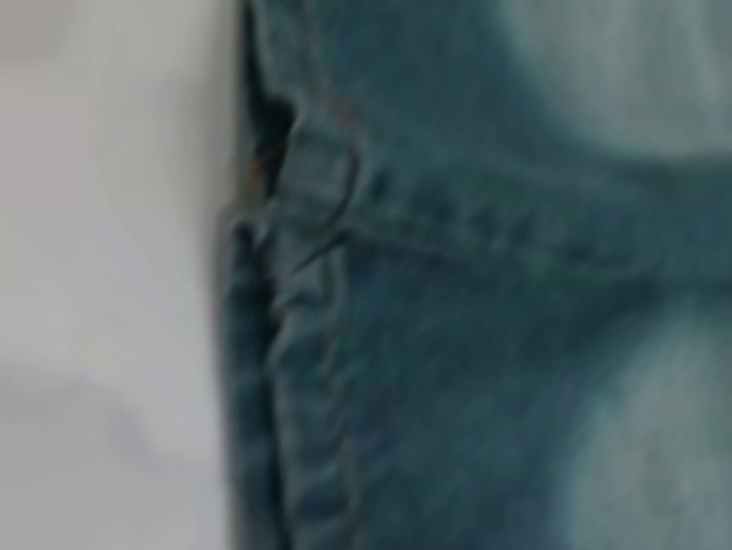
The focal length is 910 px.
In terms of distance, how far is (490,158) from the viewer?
8.89 inches

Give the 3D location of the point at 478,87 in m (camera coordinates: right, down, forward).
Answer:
(0.030, -0.050, 0.245)

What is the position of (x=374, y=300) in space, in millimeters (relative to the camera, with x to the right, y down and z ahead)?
(2, 6, 213)

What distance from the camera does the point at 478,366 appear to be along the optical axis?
230mm

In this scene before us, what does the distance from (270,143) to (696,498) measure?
0.570 ft

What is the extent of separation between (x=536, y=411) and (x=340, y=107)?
0.097 m

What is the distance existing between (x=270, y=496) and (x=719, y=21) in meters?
0.240

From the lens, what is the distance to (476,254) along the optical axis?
217 mm

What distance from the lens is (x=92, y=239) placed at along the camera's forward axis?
0.180m

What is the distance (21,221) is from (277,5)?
7.6cm

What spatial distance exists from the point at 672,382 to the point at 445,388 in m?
0.092

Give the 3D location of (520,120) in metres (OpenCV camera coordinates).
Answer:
(0.042, -0.043, 0.251)

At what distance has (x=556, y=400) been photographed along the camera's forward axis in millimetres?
245

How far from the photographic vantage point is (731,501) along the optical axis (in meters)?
0.287

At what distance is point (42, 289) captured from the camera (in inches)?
6.80

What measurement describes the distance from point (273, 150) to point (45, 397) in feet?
0.219

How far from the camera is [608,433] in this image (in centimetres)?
25.6

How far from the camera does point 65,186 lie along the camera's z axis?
0.178 m
